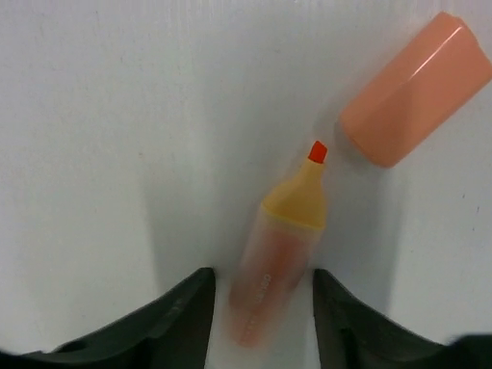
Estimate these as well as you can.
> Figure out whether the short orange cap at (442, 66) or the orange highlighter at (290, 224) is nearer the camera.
I'd say the short orange cap.
